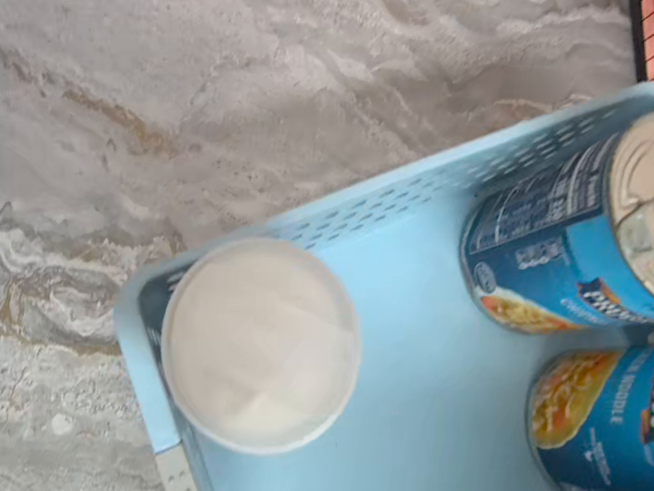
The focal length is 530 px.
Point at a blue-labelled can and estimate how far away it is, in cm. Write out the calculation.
Position in the image: (636, 233)
Edges: (611, 136), (628, 323)
Size in the image = sqrt((628 - 611)**2 + (323 - 136)**2) = 188 px
Real size ~ 7.6 cm
Distance = focal length * real size / size in the image = 530 * 7.6 / 188 = 21.4 cm
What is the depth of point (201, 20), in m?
0.322
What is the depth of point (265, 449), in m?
0.167
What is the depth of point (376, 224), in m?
0.308
